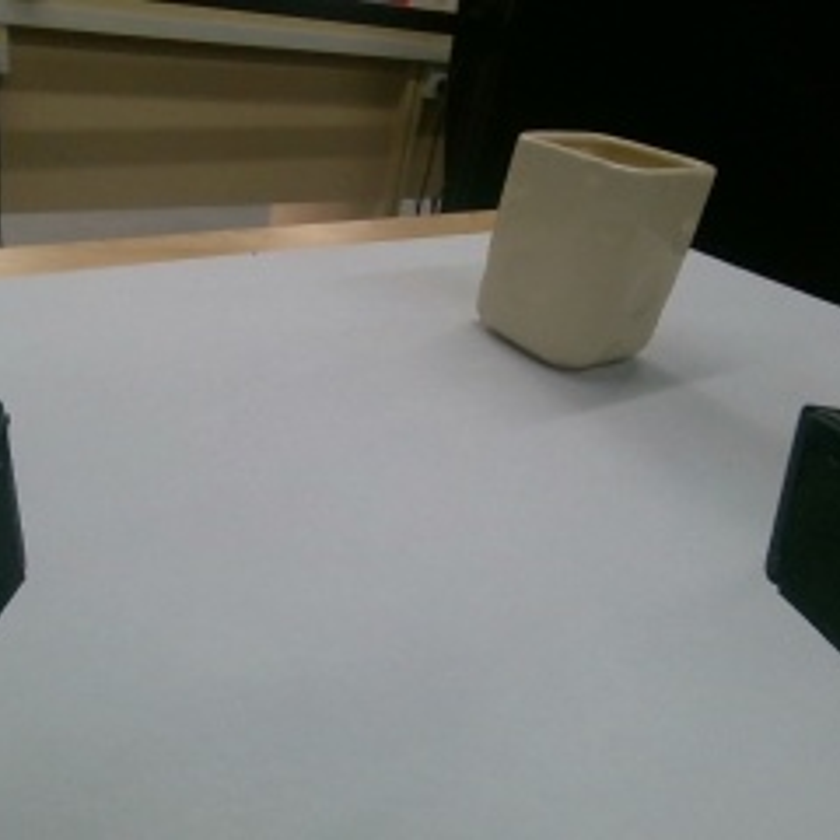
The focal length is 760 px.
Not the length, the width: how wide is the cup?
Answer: 0.096 meters
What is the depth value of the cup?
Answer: 0.354 meters
